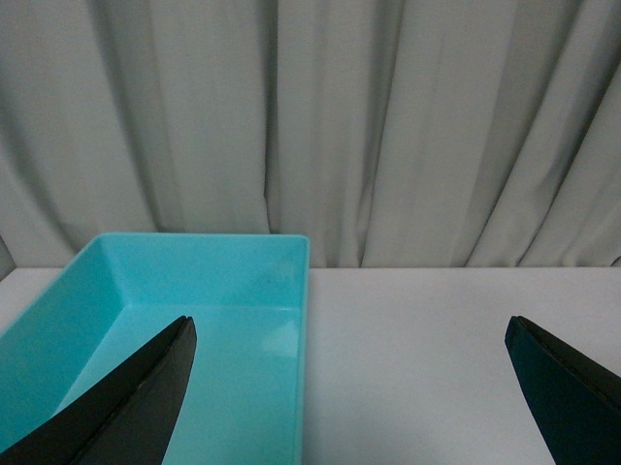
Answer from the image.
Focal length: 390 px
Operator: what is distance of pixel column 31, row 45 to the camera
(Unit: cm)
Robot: Around 37.3cm.
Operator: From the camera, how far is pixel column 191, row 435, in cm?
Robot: Around 33.8cm.
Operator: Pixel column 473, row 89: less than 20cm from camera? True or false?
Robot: False.
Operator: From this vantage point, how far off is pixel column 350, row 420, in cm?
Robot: Around 35.4cm.
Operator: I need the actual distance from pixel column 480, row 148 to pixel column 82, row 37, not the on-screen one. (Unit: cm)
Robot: Around 41.8cm.
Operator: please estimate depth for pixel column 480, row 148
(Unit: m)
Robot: Around 0.434m.
